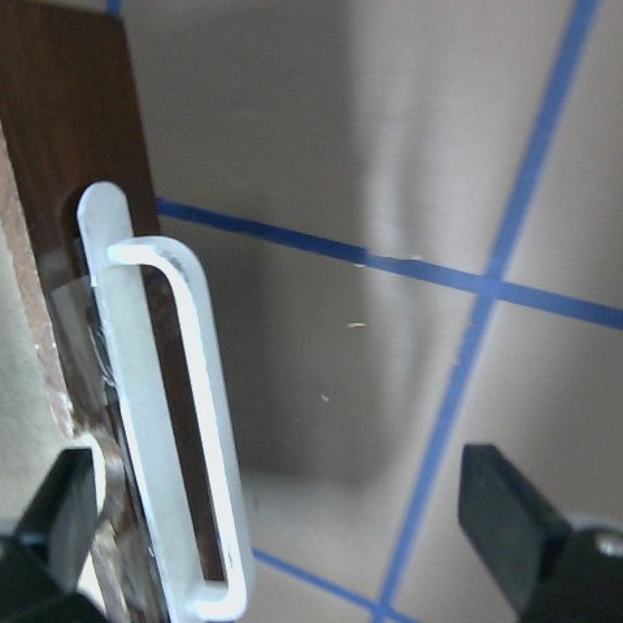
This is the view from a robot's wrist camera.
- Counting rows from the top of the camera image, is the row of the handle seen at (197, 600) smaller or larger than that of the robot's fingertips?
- larger
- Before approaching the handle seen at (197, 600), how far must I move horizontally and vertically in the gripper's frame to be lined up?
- left: 1.1in / down: 3.8in
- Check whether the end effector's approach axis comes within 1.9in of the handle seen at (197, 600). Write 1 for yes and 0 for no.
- 0
